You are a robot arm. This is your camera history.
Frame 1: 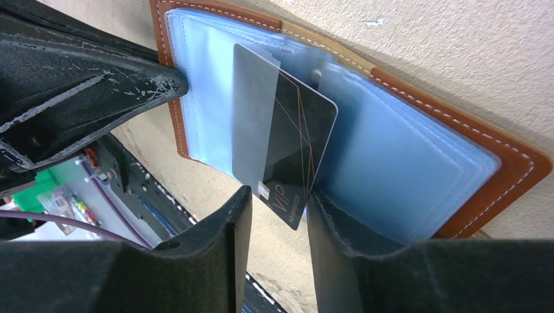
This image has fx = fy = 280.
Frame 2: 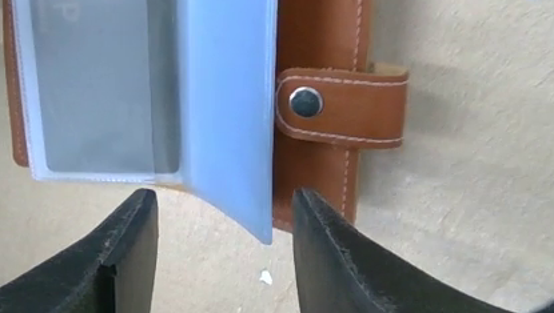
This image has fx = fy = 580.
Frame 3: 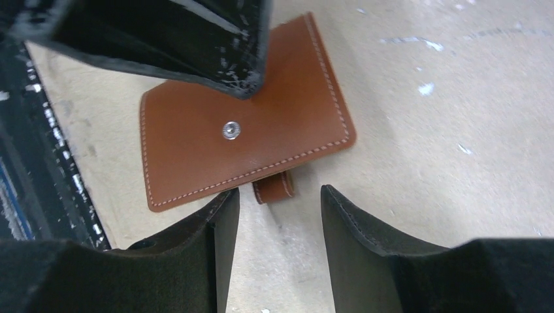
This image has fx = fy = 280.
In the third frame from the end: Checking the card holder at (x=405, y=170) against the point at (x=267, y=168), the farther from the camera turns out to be the point at (x=267, y=168).
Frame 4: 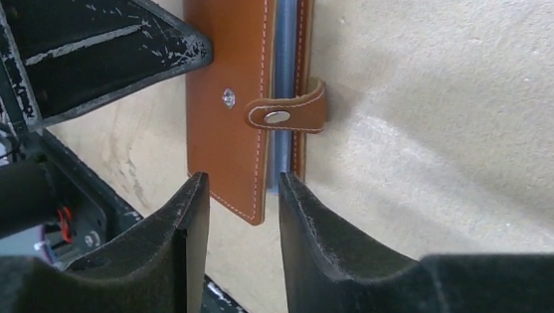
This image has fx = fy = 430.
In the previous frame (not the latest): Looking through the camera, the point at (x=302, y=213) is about 169 mm away.
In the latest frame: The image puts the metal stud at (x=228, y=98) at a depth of 187 mm.
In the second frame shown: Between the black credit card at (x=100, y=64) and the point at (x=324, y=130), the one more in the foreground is the point at (x=324, y=130).
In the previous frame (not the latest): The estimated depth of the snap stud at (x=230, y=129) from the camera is 140 mm.
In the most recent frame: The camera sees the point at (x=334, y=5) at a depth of 176 mm.
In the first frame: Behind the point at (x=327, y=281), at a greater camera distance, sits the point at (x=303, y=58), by 25 mm.
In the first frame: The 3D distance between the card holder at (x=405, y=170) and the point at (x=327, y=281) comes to 48 mm.
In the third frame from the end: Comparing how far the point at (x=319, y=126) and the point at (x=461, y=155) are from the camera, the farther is the point at (x=461, y=155).
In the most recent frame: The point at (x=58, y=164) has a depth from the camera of 373 mm.
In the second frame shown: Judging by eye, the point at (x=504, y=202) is 199 mm from the camera.
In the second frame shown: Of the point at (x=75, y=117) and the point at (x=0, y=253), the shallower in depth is the point at (x=75, y=117).
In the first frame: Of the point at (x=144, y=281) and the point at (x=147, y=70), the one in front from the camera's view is the point at (x=144, y=281).
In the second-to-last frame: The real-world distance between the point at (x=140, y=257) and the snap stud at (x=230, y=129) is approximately 100 mm.
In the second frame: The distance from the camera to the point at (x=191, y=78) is 206 mm.
